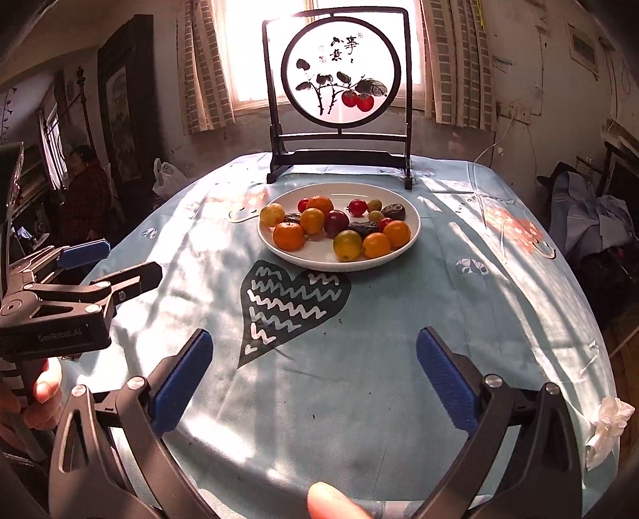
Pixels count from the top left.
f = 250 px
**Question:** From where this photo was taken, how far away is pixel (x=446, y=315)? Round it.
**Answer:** It's 25 centimeters away.

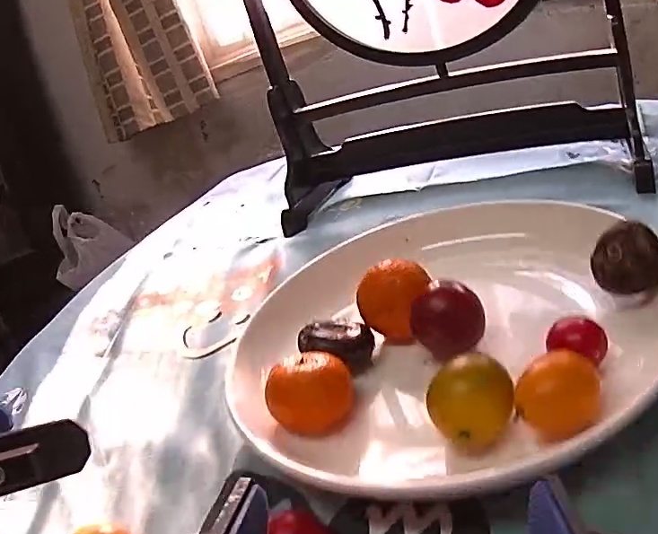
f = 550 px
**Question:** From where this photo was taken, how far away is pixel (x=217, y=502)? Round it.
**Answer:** It's 27 centimeters away.

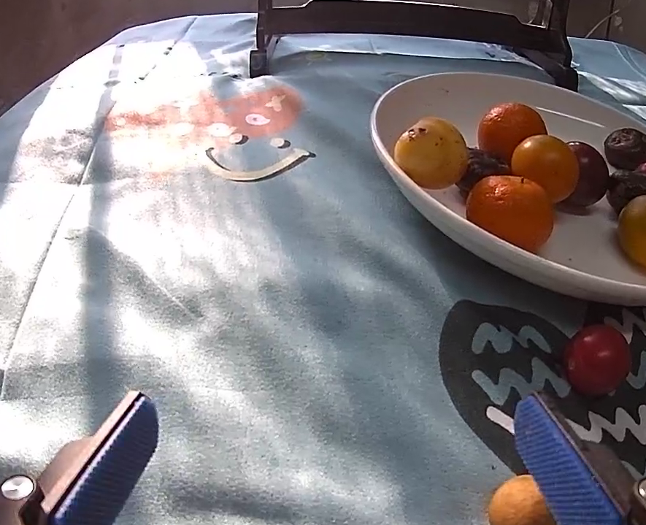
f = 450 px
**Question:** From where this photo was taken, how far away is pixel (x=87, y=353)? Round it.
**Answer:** It's 18 centimeters away.

